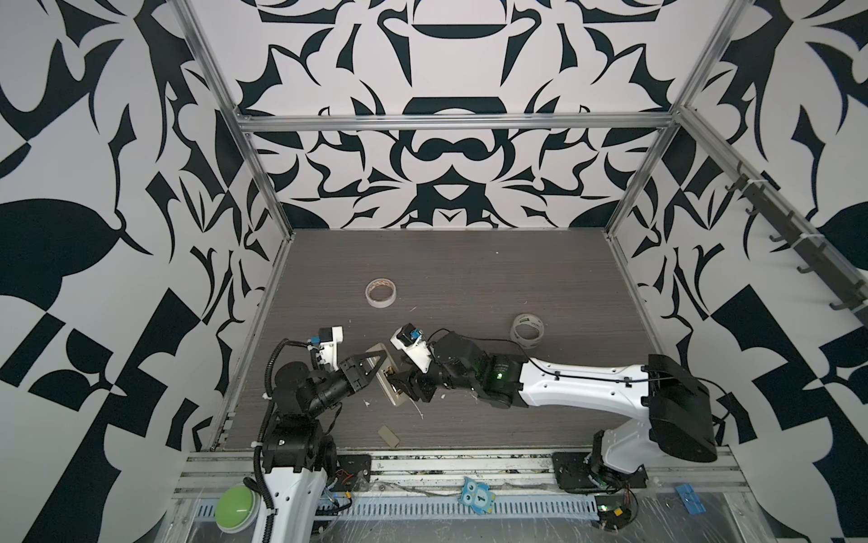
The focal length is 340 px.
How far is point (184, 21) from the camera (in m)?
0.745
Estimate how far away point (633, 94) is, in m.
0.911
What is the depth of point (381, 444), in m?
0.793
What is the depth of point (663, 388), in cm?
49.8
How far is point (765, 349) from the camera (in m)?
0.700
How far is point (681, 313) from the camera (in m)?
0.943
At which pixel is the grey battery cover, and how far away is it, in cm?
(384, 431), 81.1 cm
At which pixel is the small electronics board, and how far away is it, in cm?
(614, 512), 71.5 cm
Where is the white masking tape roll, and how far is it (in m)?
(380, 292), 1.052 m
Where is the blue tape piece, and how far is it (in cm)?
(686, 492), 71.4 cm
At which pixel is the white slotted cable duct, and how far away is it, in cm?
(584, 507), 71.8 cm
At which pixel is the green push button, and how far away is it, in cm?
(235, 510), 70.3 cm
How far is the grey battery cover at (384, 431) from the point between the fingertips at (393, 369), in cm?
19.5
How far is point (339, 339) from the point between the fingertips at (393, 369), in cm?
13.1
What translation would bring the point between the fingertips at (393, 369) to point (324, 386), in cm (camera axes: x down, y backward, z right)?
0.8, 8.2, -12.1
